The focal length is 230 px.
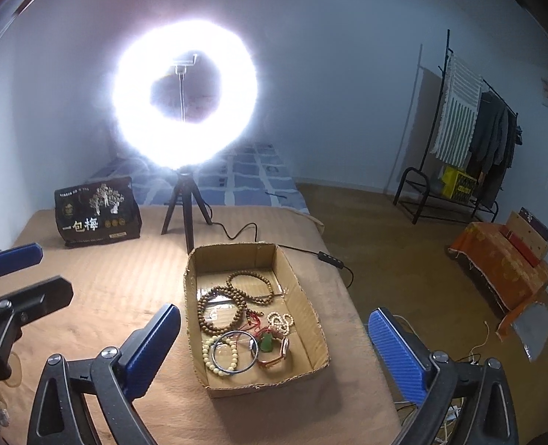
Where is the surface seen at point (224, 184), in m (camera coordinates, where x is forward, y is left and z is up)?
(0.867, 0.194, 0.150)

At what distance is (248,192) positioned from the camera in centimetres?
82.6

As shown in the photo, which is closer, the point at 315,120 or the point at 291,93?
the point at 291,93

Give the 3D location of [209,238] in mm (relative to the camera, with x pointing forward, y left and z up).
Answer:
(540, 157, -39)

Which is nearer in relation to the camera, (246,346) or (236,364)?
(236,364)

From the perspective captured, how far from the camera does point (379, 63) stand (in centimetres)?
138.2

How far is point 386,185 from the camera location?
2.01 m

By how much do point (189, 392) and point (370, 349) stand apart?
305 mm

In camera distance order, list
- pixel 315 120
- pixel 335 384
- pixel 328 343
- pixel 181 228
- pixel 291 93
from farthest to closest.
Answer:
pixel 315 120 → pixel 291 93 → pixel 181 228 → pixel 328 343 → pixel 335 384

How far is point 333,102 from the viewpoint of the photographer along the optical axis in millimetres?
1574

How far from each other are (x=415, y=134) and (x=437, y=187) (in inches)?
22.03

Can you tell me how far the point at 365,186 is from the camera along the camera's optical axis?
6.570 ft

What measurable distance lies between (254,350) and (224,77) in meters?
0.44

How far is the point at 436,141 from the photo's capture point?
138.3cm

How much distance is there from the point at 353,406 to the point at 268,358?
0.15m

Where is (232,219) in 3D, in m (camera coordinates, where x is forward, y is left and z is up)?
(0.623, 0.113, 0.008)

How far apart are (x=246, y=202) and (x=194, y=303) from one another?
1.488ft

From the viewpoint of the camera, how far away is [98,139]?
87.5 centimetres

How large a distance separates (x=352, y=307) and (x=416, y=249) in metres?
1.10

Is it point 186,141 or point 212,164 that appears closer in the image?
point 186,141

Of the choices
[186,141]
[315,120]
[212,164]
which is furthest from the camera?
[315,120]

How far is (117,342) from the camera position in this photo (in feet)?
0.86

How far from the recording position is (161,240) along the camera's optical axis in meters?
0.50
